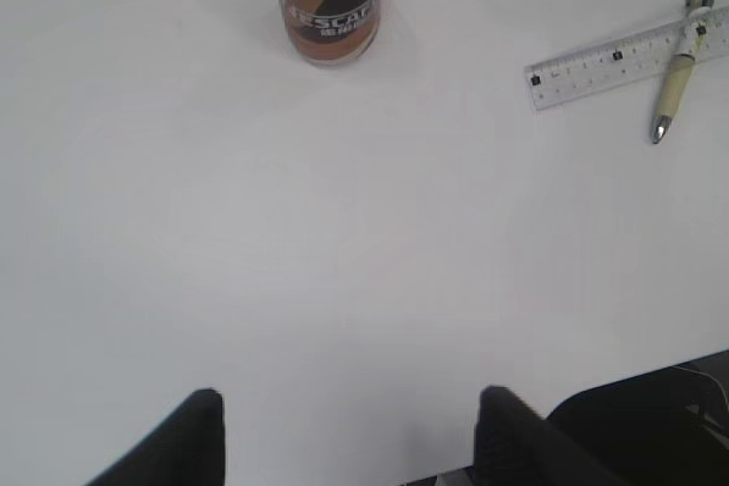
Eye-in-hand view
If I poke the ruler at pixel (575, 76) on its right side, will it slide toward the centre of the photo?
yes
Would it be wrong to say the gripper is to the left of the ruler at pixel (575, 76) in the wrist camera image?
no
